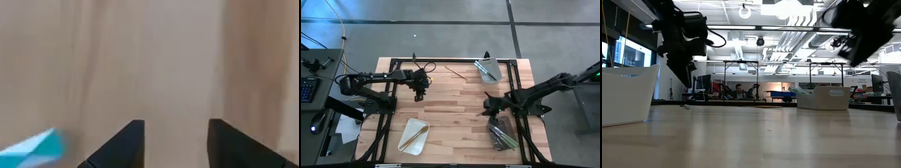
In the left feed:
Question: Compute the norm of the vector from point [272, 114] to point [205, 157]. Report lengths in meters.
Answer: Looks like 0.045 m.

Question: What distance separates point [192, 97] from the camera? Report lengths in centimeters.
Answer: It's about 17.4 cm away.

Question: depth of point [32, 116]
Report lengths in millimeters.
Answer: 166 mm.

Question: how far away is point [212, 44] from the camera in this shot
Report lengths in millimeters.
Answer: 176 mm from the camera.

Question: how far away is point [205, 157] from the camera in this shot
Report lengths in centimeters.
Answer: 17.4 cm from the camera.

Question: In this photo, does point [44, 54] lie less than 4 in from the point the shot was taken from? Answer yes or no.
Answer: No

